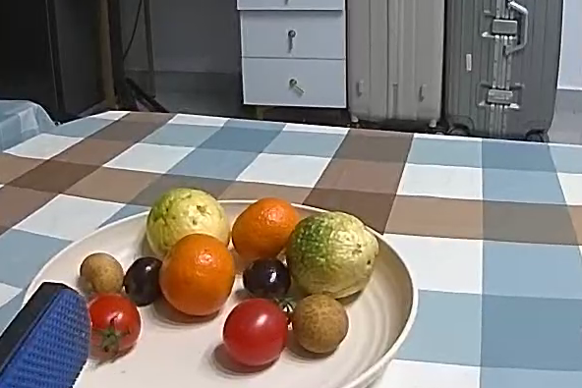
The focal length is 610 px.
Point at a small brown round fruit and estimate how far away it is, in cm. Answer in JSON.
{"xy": [319, 316], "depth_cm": 26.4}
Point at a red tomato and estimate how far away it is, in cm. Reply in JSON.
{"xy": [259, 326], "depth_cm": 25.4}
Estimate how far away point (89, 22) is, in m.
2.17
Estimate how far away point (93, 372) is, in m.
0.25
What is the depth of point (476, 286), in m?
0.33
